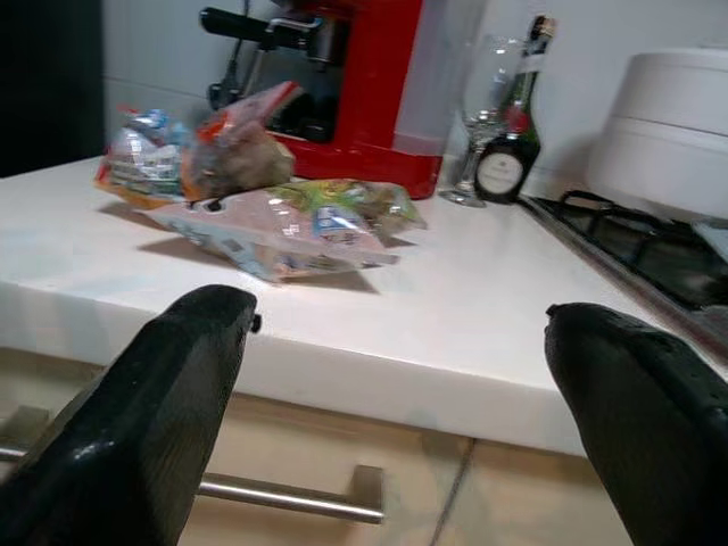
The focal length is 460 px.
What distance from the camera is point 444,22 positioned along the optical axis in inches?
18.53

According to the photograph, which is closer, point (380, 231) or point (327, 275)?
point (327, 275)

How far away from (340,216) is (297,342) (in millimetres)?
84

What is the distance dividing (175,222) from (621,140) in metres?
0.512

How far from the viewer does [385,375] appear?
0.679ft

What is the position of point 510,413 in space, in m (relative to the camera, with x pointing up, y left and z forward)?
(-0.069, -0.068, 0.214)

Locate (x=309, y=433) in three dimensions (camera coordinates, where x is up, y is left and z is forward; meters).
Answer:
(-0.086, 0.027, 0.234)

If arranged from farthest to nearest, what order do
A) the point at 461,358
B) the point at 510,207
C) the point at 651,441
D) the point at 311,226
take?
the point at 510,207
the point at 311,226
the point at 461,358
the point at 651,441

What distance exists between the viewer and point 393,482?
24.9cm

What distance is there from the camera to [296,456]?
24.1 centimetres

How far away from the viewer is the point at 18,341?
0.680ft

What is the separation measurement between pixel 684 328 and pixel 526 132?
38.0 centimetres

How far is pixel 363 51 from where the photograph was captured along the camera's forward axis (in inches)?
18.67

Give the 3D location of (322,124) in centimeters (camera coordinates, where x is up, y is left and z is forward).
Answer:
(16.1, 4.6, 52.0)

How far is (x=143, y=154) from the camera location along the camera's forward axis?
260mm

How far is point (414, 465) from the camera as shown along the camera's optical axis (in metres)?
0.243

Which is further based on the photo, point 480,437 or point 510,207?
point 510,207

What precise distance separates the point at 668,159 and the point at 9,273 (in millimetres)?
580

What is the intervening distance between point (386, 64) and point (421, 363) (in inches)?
14.68

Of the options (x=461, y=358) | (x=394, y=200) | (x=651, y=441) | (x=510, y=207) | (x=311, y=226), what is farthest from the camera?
(x=510, y=207)

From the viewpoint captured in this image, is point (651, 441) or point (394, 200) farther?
point (394, 200)

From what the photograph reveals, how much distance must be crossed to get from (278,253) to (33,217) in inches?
5.81

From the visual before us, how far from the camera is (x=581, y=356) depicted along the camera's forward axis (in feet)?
0.290
